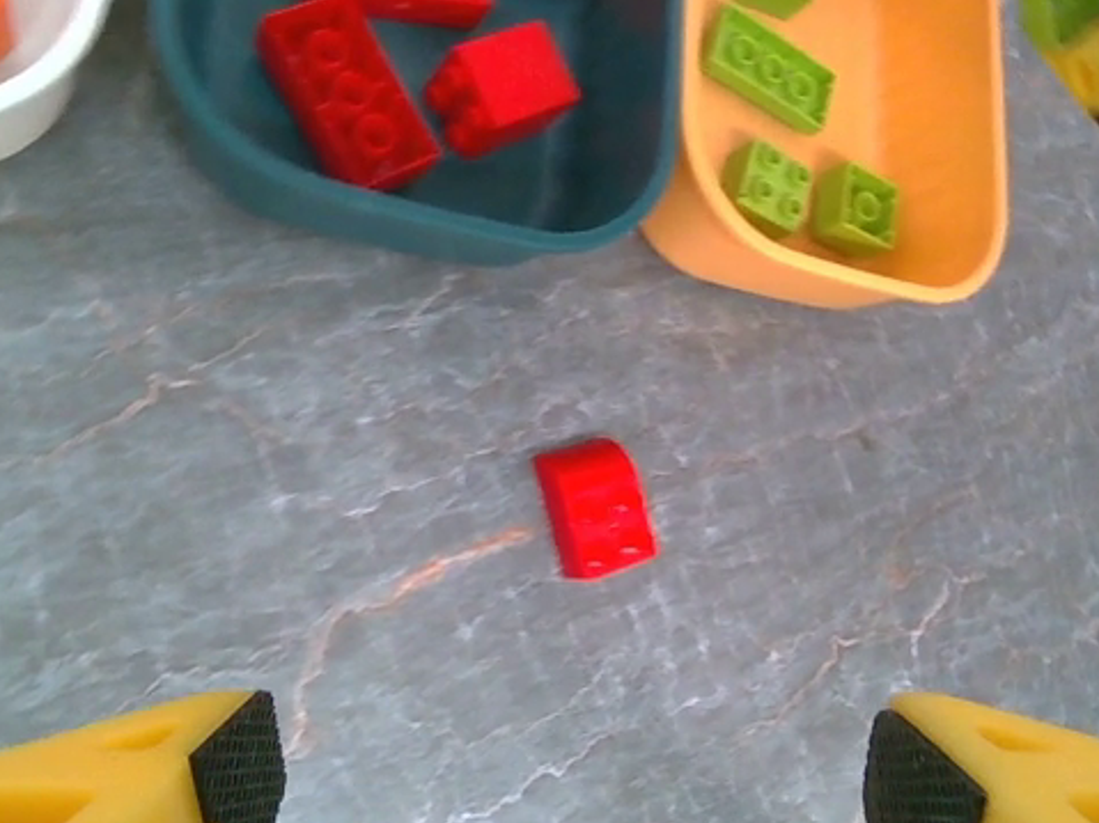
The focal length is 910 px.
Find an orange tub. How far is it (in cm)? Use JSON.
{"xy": [902, 21], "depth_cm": 43.9}
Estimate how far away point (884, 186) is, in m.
0.407
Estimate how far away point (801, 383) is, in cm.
40.1
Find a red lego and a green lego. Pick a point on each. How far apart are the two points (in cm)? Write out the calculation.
Red lego: pixel (368, 134), depth ~ 30.4 cm
Green lego: pixel (744, 56), depth ~ 39.7 cm
Gap across the image ~ 15.9 cm
Depth gap = 39.7 - 30.4 = 9.3 cm
Total distance = sqrt(gap across the image**2 + depth gap**2) = sqrt(15.9**2 + 9.3**2) = 18.4 cm
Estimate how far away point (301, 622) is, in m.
0.291
